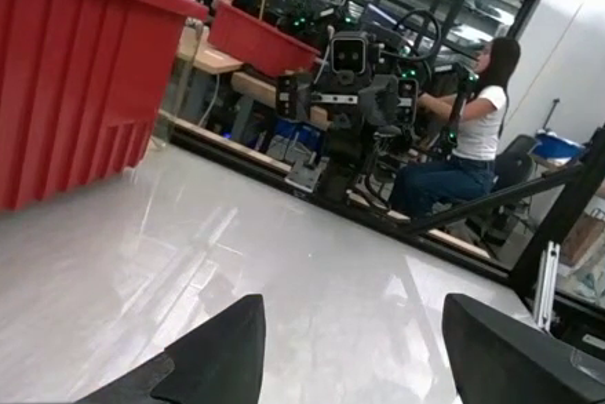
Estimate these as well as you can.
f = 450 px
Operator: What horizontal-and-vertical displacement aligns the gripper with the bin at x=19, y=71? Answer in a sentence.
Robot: Depth aside, aligning with the bin at x=19, y=71 needs a move of 0.210 metres left and 0.061 metres up.
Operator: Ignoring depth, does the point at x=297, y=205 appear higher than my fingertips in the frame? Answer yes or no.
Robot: Yes.
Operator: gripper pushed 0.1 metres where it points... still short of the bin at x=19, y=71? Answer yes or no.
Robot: Yes
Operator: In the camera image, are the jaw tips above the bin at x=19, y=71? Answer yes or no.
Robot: No.
